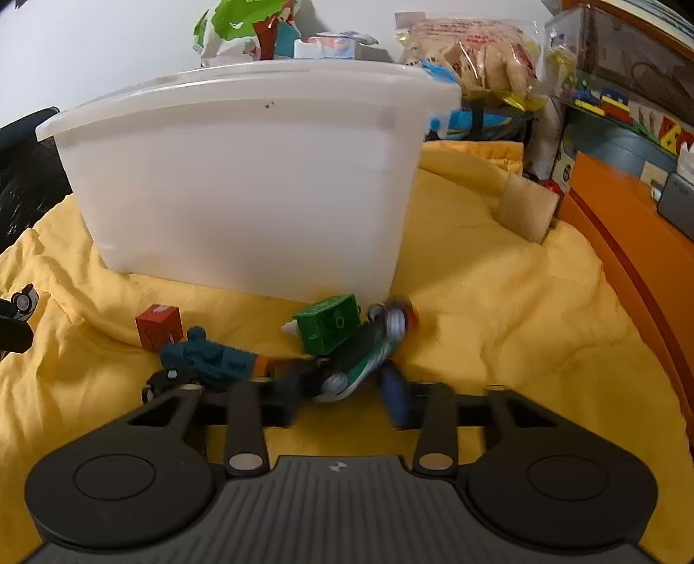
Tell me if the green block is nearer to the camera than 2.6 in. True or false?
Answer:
False
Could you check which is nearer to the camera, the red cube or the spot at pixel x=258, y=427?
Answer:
The spot at pixel x=258, y=427
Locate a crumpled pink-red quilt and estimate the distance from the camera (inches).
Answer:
I don't see any crumpled pink-red quilt in this image.
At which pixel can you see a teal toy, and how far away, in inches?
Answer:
x=208, y=357, 6 in
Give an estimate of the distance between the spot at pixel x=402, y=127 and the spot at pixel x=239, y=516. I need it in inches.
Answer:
5 in
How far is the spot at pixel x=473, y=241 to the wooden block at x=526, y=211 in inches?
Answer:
3 in
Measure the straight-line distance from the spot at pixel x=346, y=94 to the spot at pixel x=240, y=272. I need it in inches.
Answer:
5 in
